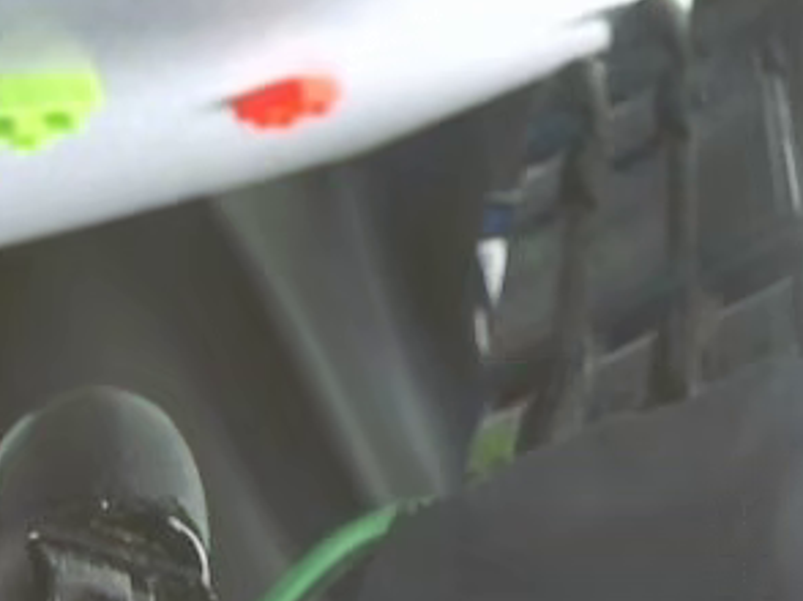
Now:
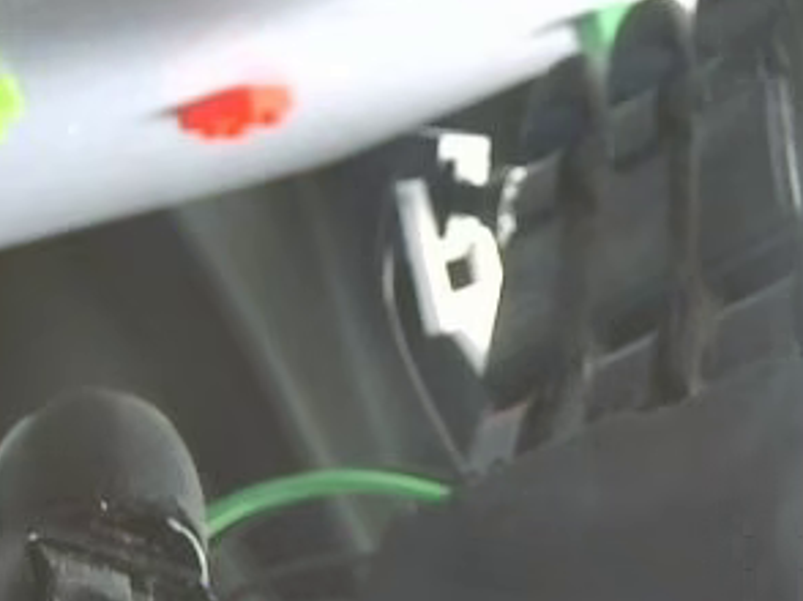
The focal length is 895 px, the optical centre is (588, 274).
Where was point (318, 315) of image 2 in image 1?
[355, 301]
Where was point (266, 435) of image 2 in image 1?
[302, 420]
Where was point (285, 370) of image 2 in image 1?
[323, 354]
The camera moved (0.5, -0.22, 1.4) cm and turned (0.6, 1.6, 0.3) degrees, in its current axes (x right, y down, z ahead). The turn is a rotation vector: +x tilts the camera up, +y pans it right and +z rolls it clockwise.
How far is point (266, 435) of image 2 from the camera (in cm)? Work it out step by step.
Same point in image 1: (302, 420)
Lens distortion: small
With the camera's turn undone = (302, 420) rotated by (-0.6, -1.6, -0.3) degrees = (274, 433)
Parallax in x = 274 - 266 = 8 px, too small to triangulate
Estimated depth ~ 84.3 cm
